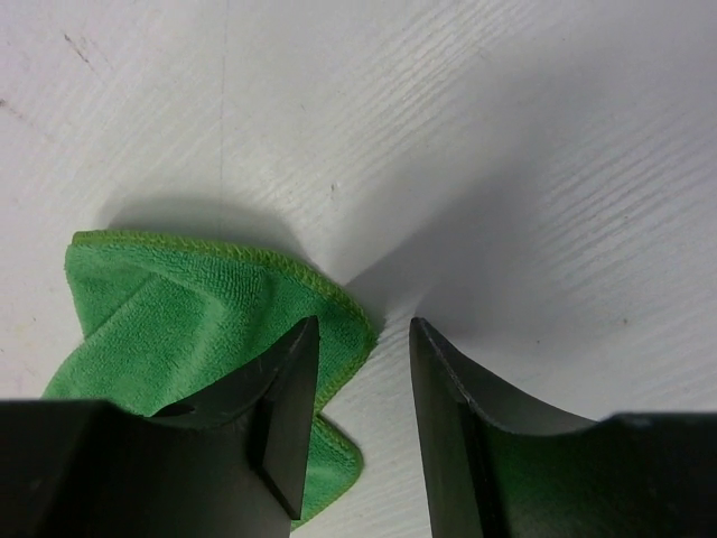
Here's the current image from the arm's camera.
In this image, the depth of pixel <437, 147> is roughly 12.5 cm.
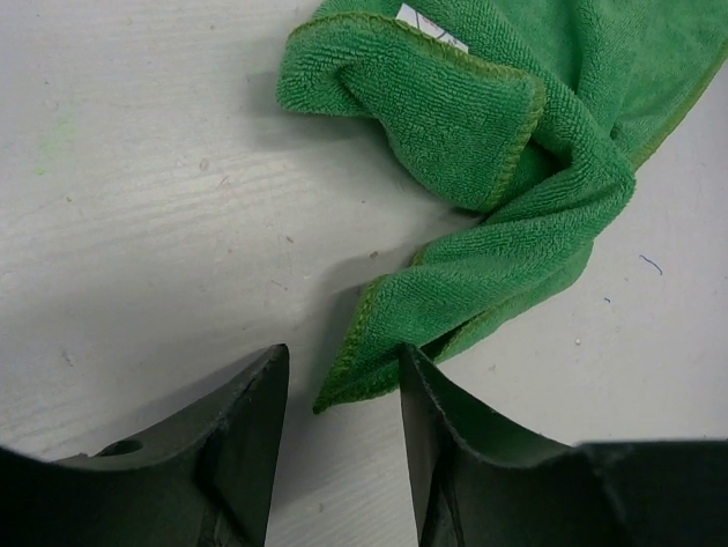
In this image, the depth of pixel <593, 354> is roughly 22.6 cm.
